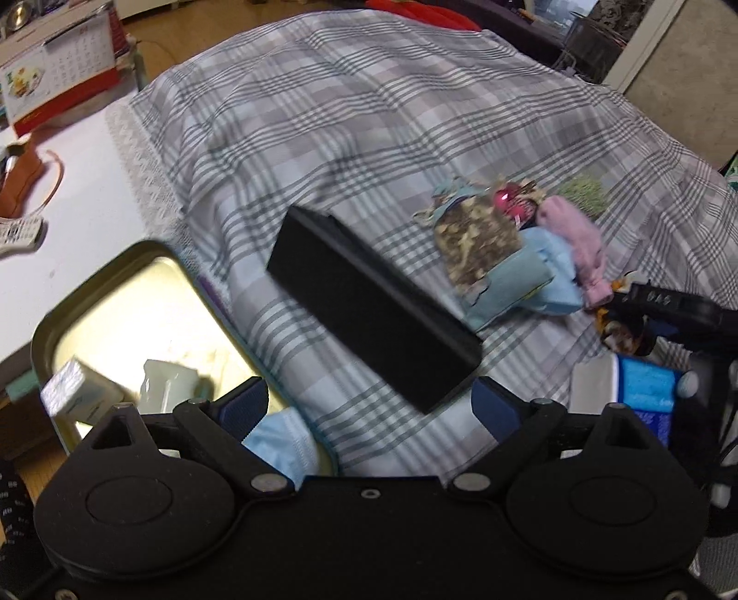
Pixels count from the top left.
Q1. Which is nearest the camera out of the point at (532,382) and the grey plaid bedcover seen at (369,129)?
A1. The point at (532,382) is closer to the camera.

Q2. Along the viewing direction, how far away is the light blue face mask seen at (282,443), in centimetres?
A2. Around 24.1 centimetres.

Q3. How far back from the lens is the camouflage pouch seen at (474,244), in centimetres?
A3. It's roughly 25.0 centimetres from the lens.

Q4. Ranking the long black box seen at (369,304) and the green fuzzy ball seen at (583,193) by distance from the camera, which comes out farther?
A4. Looks like the green fuzzy ball.

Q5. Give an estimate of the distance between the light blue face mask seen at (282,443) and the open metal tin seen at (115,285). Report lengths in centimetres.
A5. I get 24.1 centimetres.

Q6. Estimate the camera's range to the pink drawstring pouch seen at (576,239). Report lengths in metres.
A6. About 0.257 metres from the camera.

